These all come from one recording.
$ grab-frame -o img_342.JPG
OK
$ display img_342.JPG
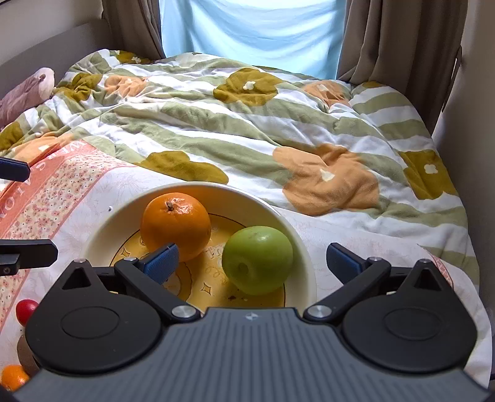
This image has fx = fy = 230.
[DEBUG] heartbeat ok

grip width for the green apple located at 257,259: 52mm
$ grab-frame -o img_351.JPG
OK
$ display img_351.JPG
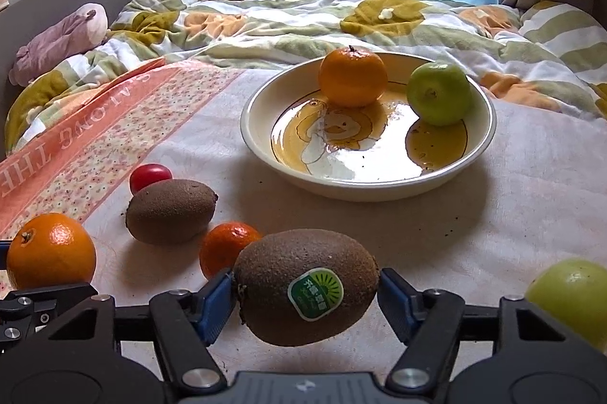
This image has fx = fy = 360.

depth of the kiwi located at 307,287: 118mm
